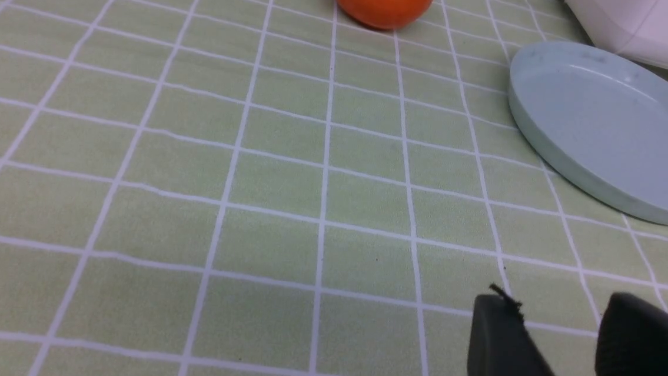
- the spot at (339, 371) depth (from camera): 19.1 centimeters
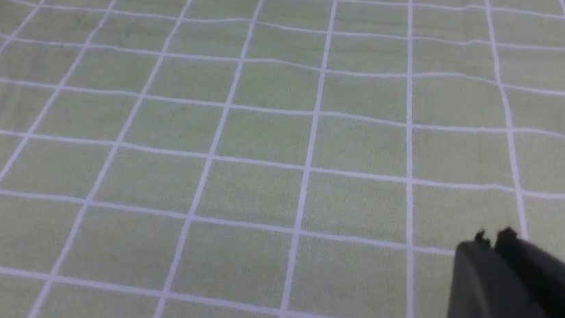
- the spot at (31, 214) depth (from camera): 27.9 centimeters
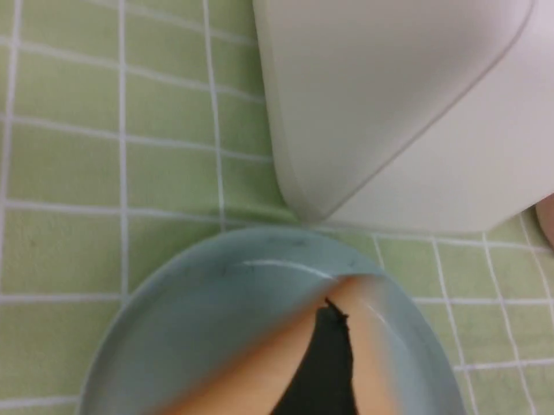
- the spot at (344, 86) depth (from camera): 20.5 centimeters
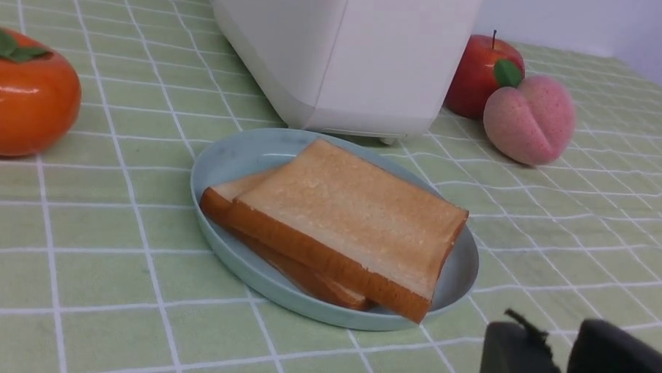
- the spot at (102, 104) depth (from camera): 43.5 centimeters
